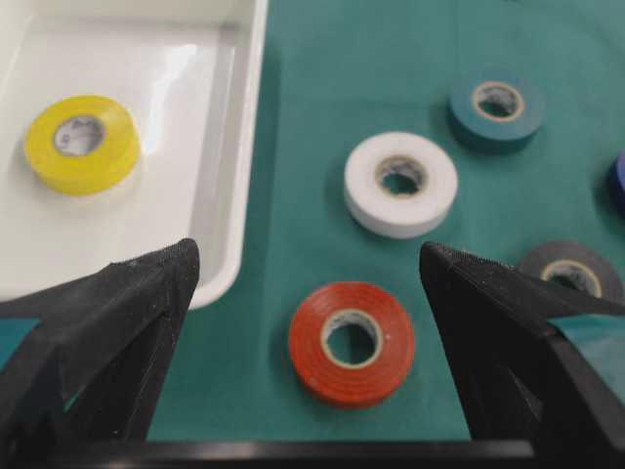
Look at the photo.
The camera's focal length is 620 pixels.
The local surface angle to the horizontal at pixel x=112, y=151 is 8 degrees.
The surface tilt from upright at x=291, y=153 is 90 degrees.
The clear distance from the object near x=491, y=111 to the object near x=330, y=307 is 14.1 cm.
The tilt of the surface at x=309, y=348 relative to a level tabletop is 3 degrees.
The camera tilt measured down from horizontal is 61 degrees.
